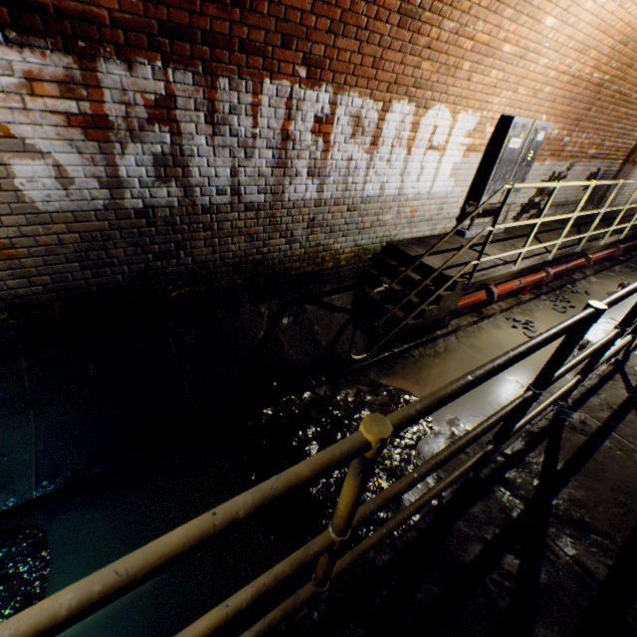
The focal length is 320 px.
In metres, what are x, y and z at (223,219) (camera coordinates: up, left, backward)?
(1.09, 1.05, -3.52)

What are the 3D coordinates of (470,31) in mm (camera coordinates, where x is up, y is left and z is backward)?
(3291, -1740, -3650)

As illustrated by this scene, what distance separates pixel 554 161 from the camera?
6770mm

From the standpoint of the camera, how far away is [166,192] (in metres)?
3.07

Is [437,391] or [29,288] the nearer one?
[437,391]

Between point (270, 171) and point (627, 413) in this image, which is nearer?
point (627, 413)

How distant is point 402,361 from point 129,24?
13.8 ft

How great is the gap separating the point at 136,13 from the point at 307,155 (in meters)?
1.83

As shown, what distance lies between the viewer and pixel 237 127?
10.1 ft

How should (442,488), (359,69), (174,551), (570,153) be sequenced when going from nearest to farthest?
(174,551), (442,488), (359,69), (570,153)

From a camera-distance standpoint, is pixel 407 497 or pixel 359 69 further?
pixel 359 69

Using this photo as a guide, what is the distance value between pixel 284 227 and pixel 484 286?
3.45 meters

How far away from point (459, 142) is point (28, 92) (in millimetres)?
5062

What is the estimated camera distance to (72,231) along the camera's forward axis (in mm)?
2826

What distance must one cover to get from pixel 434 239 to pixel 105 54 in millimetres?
4925

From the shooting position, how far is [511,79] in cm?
456

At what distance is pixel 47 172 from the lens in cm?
252

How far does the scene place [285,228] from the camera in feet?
13.2

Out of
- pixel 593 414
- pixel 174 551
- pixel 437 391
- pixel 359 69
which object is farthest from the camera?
pixel 359 69

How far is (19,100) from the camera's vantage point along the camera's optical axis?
7.31 ft

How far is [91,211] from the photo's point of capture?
9.26ft

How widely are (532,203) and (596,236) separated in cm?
161

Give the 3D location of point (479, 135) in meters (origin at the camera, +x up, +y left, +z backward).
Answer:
(2.87, -2.53, -5.01)
